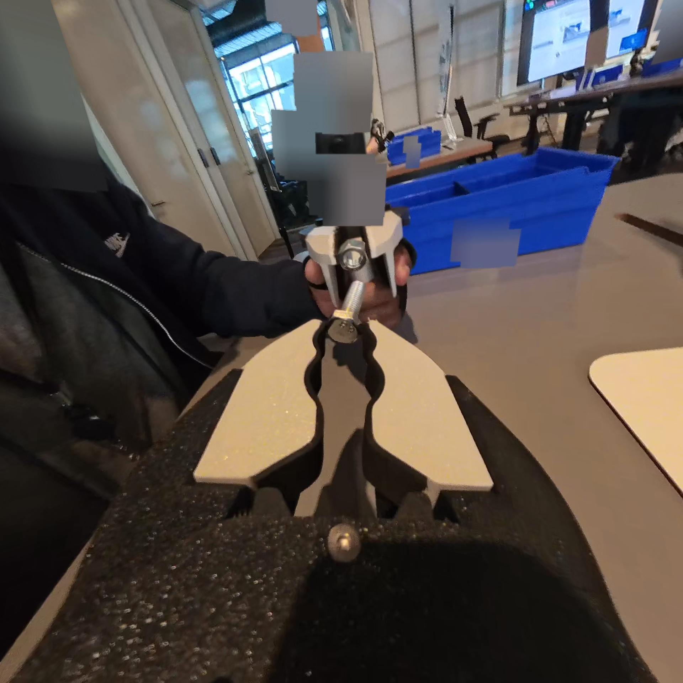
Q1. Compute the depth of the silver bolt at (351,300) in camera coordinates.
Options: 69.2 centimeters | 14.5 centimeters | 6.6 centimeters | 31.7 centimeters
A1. 14.5 centimeters

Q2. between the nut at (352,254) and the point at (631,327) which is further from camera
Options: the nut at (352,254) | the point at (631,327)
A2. the point at (631,327)

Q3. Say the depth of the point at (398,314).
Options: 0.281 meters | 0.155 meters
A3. 0.281 meters

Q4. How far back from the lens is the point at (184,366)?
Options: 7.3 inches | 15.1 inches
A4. 15.1 inches

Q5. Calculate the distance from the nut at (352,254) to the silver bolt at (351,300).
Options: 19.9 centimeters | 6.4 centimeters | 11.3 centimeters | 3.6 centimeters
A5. 3.6 centimeters

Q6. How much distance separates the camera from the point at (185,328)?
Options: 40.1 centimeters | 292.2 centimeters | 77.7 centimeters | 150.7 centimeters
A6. 40.1 centimeters

